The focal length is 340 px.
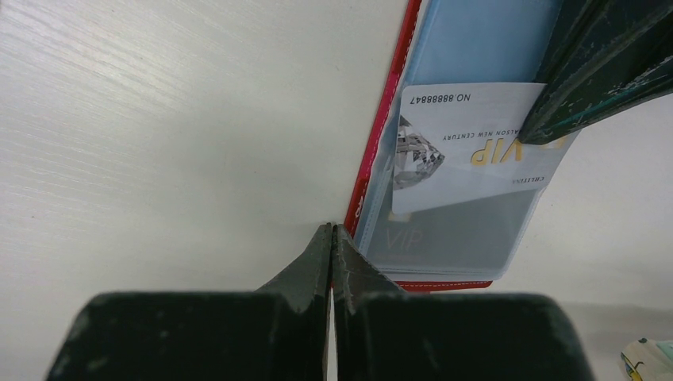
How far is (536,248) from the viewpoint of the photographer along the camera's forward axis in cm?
20.8

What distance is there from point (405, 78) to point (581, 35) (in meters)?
0.058

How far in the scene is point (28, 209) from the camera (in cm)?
11.2

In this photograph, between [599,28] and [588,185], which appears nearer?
[599,28]

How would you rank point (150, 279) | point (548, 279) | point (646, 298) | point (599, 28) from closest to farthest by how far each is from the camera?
1. point (599, 28)
2. point (150, 279)
3. point (548, 279)
4. point (646, 298)

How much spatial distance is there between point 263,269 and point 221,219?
31 mm

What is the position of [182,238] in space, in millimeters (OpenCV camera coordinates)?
(-59, 18, 132)

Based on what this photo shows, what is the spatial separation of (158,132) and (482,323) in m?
0.115

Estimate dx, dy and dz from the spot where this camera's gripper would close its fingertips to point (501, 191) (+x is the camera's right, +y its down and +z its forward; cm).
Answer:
(8.0, -1.7, 1.2)

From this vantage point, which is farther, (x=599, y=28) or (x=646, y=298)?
(x=646, y=298)

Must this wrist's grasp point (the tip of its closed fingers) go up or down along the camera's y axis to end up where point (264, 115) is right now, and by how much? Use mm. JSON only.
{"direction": "up", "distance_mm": 44}

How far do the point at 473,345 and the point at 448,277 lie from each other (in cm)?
15.3

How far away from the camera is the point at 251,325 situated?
32mm

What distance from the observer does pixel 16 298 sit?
12.2 cm

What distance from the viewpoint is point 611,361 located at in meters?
0.311

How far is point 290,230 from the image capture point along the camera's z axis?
147 mm

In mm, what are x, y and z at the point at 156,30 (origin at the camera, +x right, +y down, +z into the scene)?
(-54, -49, 103)

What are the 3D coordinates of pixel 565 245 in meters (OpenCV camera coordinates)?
(0.146, 0.034, 0.216)

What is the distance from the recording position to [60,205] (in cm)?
11.4

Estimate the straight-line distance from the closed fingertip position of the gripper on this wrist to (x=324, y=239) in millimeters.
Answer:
29

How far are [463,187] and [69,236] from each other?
0.155 meters

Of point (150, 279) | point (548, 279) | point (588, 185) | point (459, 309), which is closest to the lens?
point (459, 309)

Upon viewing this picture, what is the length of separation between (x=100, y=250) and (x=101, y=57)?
0.222ft

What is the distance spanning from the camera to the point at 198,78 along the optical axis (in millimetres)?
112

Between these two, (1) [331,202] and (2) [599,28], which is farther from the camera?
(1) [331,202]

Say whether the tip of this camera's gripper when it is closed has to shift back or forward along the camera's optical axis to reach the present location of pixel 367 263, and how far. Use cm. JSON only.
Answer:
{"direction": "back", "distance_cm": 5.1}

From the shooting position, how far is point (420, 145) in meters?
0.138
